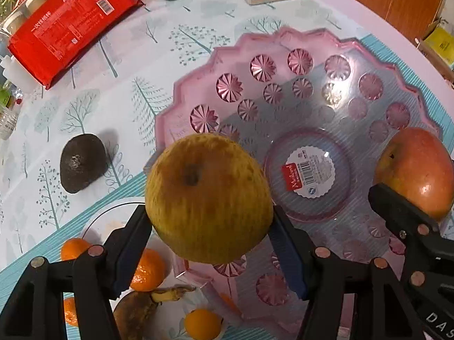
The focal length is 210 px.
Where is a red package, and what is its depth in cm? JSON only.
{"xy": [52, 39], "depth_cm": 30.5}
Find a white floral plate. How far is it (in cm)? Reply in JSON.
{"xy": [169, 316], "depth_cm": 17.2}
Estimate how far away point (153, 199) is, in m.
0.094
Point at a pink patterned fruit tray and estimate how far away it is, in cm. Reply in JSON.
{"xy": [311, 103], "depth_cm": 20.7}
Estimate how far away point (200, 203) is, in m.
0.086
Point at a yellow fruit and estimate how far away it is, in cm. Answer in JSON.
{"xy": [208, 199], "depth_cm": 8.6}
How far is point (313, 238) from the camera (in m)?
0.165
